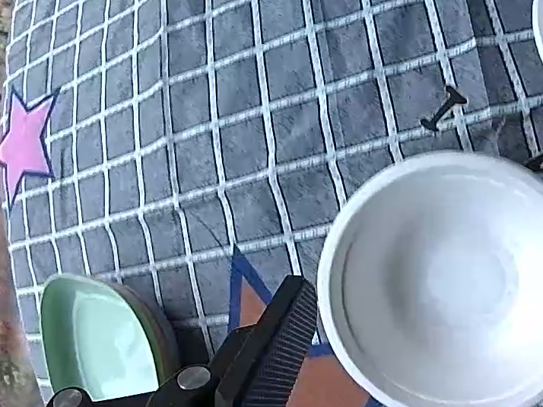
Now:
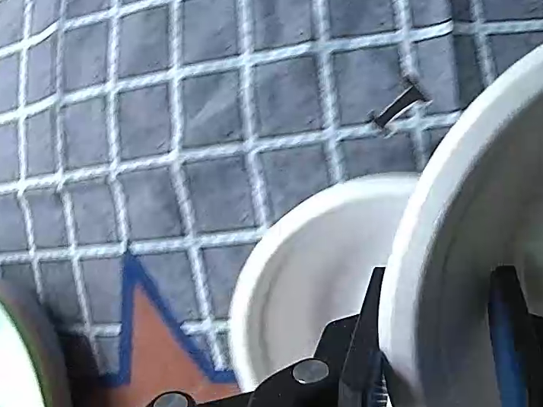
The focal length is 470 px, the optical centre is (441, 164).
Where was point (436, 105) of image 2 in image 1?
[473, 104]
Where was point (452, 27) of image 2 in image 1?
[476, 41]
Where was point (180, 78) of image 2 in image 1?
[270, 111]
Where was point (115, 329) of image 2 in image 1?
[225, 318]
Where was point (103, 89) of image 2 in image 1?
[208, 126]
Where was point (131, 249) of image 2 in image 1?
[238, 249]
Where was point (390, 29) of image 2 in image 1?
[431, 51]
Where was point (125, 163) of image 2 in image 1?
[229, 182]
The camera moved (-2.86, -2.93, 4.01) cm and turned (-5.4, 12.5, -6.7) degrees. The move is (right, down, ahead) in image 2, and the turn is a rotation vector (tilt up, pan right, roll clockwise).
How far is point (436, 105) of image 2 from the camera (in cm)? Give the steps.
In image 1: (473, 104)
Lens distortion: small
Without the rotation = (473, 104) rotated by (5.4, -12.5, 6.7) degrees = (379, 56)
Shift in x = 379 - 436 = -57 px
Pixels from centre = 379 - 441 = -62 px
Depth = (focal length * move right - pixels from centre * move ahead) / shift = (470 * (-2.86) - (-62) * 4.01) / (-57) = (-1344.2 - (-248.62)) / (-57) = -1095.58 / (-57) = 19.2 cm
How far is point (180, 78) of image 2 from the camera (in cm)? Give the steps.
In image 1: (270, 111)
Lens distortion: too large to triangulate
Depth ≈ 18.5 cm
